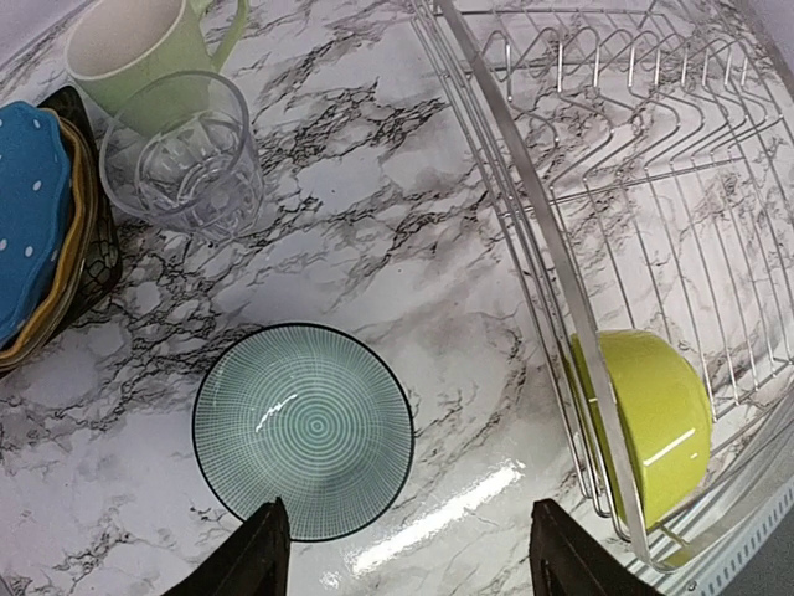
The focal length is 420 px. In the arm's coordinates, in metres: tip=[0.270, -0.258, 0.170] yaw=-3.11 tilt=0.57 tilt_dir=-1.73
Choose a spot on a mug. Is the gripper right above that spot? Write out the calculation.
Mug: pixel (125, 44)
Spot straight below the gripper: (382, 438)
Offset right in the image: about -0.167 m
Offset up in the image: about 0.234 m
Image right, in the arm's axes = (cos(yaw), sin(yaw)) = (cos(-3.11), sin(-3.11)) = (-1.000, -0.032)
Image up, in the arm's axes = (-sin(yaw), cos(yaw)) = (0.032, -1.000)
Move = offset right * image right + offset up * image up = -0.167 * (-1.000, -0.032) + 0.234 * (0.032, -1.000) = (0.174, -0.229) m
Goal = tip + move = (0.270, -0.258) + (0.174, -0.229) = (0.444, -0.487) m
Length of the move = sqrt(0.174^2 + (-0.229)^2) = 0.288 m
Lined up (within 0.02 m)? 0.288 >= 0.02, so no
